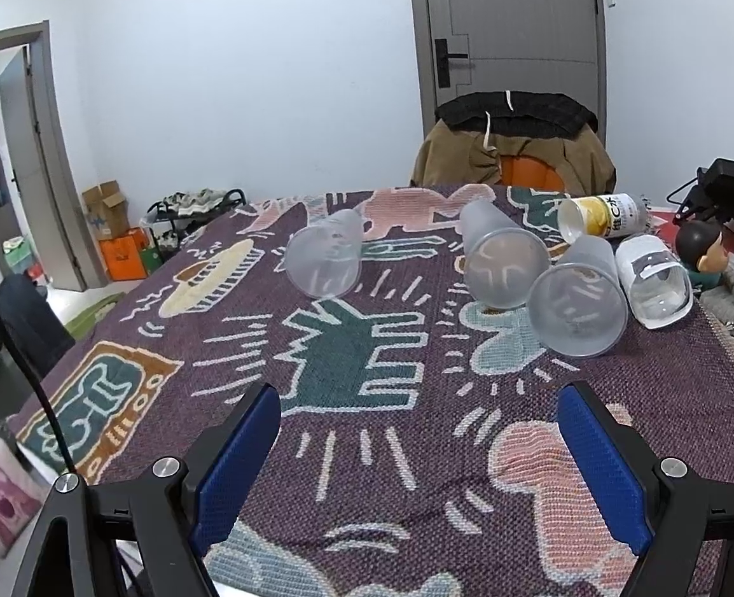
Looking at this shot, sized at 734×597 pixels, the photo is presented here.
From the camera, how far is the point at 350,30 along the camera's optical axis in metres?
1.55

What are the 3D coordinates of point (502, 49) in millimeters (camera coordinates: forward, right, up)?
(1447, 585, 1137)

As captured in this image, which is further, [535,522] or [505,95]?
[505,95]

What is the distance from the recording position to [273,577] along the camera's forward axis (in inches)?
7.52

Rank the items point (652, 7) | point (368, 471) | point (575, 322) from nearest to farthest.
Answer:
point (368, 471) → point (575, 322) → point (652, 7)

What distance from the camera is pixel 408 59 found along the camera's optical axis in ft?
5.18

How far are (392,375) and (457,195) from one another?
15.18 inches

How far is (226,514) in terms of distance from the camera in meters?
0.08

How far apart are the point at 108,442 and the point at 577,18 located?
208.5 cm

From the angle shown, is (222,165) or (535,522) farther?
(222,165)

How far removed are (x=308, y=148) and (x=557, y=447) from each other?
195.7cm

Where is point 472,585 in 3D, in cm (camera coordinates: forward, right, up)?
(17.1, 5.2, -16.2)

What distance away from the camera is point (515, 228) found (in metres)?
0.35

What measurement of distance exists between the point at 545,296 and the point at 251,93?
2.01m

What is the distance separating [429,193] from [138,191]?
95.92 inches

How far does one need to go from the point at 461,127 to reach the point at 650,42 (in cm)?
81.5

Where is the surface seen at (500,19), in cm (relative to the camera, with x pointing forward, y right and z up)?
(136.7, 56.6, 126.3)

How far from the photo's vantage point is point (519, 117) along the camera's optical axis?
3.376ft

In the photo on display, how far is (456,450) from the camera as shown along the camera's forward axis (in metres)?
0.25

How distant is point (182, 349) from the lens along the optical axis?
411mm

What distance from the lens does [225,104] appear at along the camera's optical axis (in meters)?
1.87

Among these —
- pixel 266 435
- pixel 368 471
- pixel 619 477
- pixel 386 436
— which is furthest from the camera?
pixel 386 436

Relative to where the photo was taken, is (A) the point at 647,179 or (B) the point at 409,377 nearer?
(B) the point at 409,377
